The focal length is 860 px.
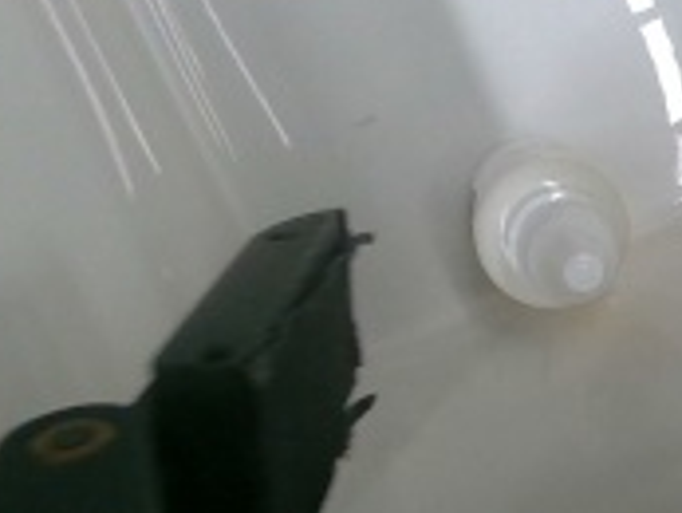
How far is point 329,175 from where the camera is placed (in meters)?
0.219

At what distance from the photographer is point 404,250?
0.220 meters

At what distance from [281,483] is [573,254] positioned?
0.099 m

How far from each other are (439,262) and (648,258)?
53mm

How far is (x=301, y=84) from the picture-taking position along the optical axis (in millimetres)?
216

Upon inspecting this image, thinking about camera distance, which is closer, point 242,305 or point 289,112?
point 242,305

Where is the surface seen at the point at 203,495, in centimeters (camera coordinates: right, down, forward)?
(-1.1, 2.0, 7.7)

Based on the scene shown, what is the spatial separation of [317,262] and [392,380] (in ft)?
0.417

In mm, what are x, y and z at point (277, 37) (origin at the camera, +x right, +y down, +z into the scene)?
(-14, -53, 215)

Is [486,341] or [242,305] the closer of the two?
[242,305]

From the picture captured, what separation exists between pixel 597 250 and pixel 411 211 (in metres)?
0.065

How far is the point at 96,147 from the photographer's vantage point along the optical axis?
22.2cm

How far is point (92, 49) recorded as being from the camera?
221mm

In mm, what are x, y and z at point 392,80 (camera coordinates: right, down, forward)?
(13, -43, 213)

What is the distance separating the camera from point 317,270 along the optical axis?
0.092 meters

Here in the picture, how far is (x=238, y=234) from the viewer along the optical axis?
0.736ft

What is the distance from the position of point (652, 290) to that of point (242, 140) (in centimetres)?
10.7

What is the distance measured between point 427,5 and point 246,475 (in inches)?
6.18

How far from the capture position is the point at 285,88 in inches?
8.53

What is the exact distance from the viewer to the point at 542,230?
0.163 m
